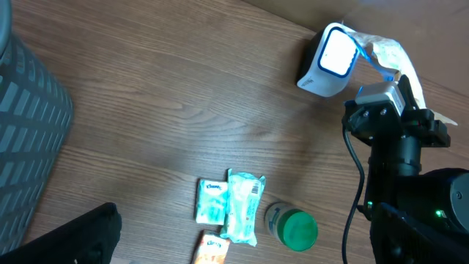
### If we only count the gripper's forward direction, how far is the green packet @ column 246, row 186 from the fingertips? Use centimetres. Digits only.
28.3

### Check the distance from my fingertips to the grey bin @ column 37, row 105. Use centimetres. Digits only.
28.4

### How far to the left or right of where the gripper is pointing is the green packet @ column 246, row 186? Use centimetres.
right: 2.1

